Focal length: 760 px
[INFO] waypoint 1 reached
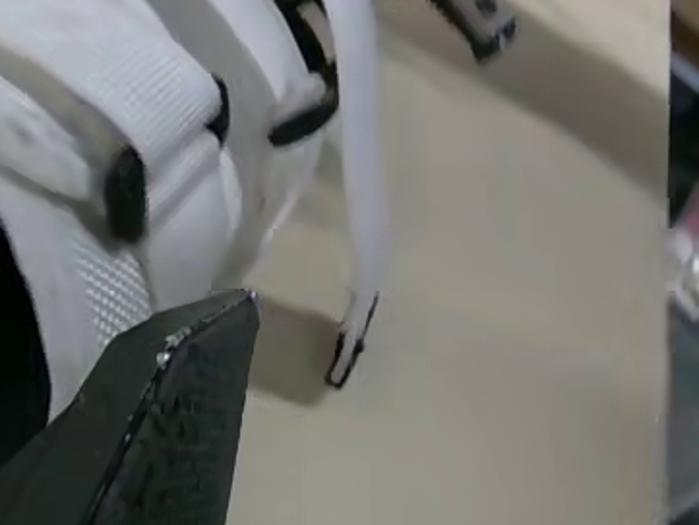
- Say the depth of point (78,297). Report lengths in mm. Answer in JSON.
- {"value_mm": 106}
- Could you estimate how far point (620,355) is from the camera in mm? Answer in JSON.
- {"value_mm": 222}
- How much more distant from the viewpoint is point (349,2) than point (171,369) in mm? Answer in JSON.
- {"value_mm": 64}
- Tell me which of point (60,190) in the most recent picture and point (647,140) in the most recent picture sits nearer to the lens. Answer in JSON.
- {"value": "point (60,190) in the most recent picture"}
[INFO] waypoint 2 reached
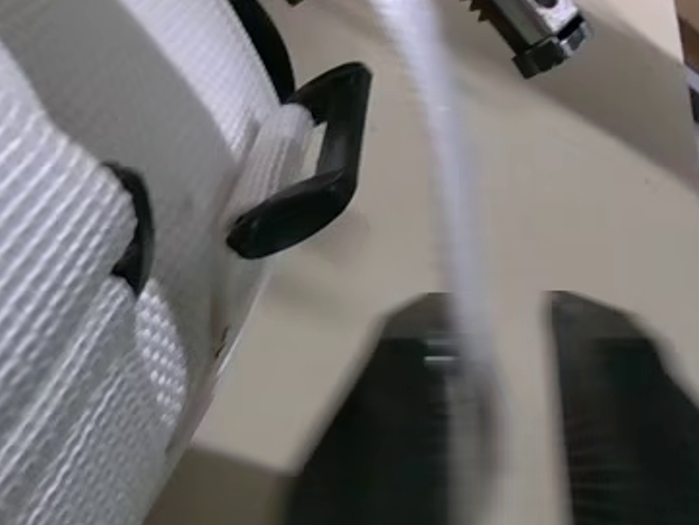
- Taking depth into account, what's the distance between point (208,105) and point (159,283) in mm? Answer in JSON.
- {"value_mm": 23}
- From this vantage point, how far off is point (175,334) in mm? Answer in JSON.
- {"value_mm": 80}
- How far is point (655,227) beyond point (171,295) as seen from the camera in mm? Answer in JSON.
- {"value_mm": 132}
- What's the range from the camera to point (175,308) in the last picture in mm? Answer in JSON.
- {"value_mm": 80}
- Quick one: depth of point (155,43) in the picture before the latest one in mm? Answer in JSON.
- {"value_mm": 115}
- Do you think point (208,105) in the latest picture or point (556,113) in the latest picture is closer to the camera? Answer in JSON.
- {"value": "point (208,105) in the latest picture"}
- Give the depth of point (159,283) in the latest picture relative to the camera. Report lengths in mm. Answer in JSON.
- {"value_mm": 78}
